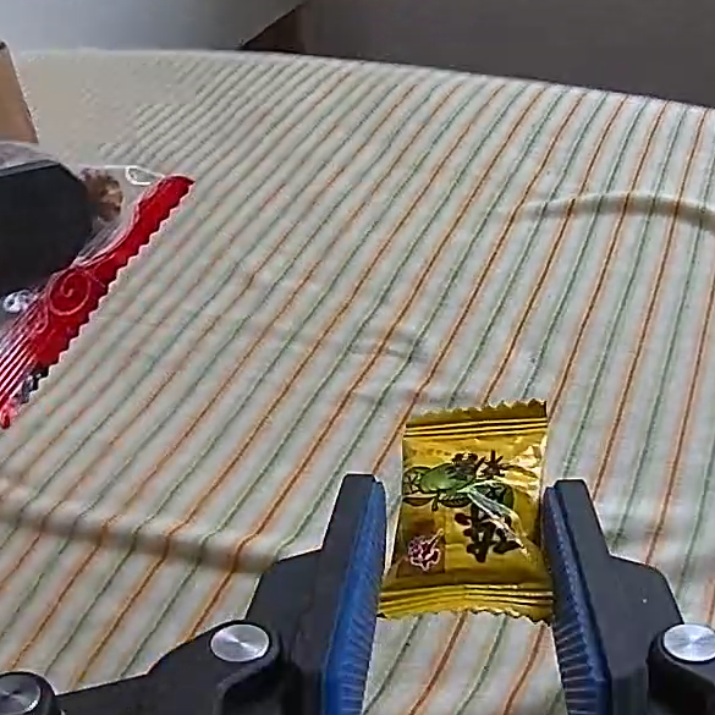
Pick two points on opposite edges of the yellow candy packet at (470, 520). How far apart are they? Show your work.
True size ≈ 3.2 cm
Edges: (465, 614), (477, 408)
Size in the image = √((477 − 465)² + (614 − 408)²) = 206 px
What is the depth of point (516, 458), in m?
0.111
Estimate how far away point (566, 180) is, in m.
0.285
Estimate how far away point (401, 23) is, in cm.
79.6
